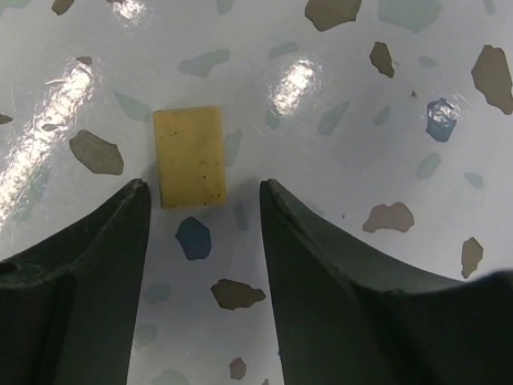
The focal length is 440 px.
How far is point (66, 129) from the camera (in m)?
0.150
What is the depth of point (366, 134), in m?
0.158
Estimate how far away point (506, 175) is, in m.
0.163
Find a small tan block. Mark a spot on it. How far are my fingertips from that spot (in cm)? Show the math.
Where the fingertips would meet: at (202, 189), depth ~ 14.9 cm
Small tan block: at (189, 133), depth ~ 14.1 cm
Ahead = object depth - fingertip depth = 14.1 - 14.9 = -0.8 cm
Right of the fingertips ~ -0.4 cm
Down from the fingertips ~ -1.9 cm
Total distance = sqrt(ahead**2 + right**2 + down**2) = sqrt((-0.8)**2 + (-0.4)**2 + (-1.9)**2) = 2.1 cm
